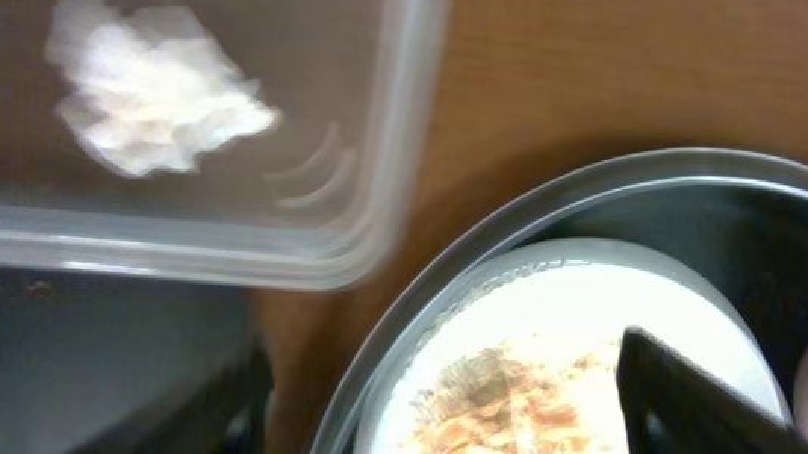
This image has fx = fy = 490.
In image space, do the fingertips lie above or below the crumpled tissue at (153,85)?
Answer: Below
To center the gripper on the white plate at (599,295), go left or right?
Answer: Right
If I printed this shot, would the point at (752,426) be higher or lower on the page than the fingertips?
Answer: Lower
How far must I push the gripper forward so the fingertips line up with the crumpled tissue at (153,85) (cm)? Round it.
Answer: 13 cm
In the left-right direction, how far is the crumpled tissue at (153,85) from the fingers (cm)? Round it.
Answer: Left 12 cm
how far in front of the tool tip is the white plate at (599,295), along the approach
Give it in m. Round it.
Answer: 0.10 m
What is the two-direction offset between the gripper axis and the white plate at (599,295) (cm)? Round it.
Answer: Right 7 cm, down 6 cm
